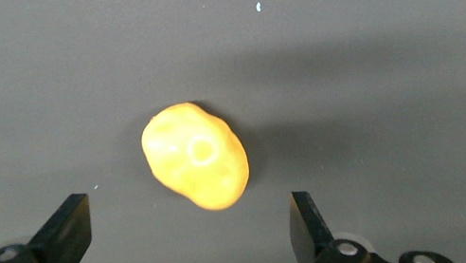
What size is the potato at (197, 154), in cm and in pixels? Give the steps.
Physical span ≈ 9.2 cm
Endpoints: (146, 124), (246, 184)
Apparent span = √((246 - 146)² + (184 - 124)²) = 117 px
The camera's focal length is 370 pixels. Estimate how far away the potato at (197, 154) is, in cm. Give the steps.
Depth = focal length × physical span / apparent span = 370 × 9.2 / 117 = 29.1 cm
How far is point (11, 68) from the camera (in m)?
0.32
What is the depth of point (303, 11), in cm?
29.5
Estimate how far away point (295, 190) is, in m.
0.33
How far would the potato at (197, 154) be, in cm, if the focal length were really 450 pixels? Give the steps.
Depth = focal length × physical span / apparent span = 450 × 9.2 / 117 = 35.4 cm
